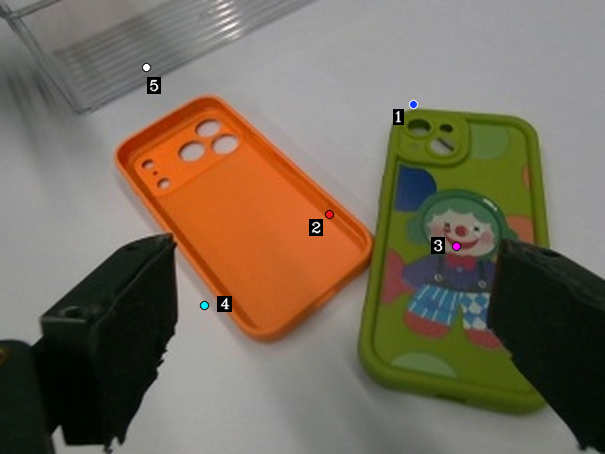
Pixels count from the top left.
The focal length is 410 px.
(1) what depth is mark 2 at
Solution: 0.213 m
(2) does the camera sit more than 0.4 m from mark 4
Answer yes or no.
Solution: No
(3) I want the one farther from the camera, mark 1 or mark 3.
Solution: Mark 1
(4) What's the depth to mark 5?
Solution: 0.308 m
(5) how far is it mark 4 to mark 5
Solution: 0.207 m
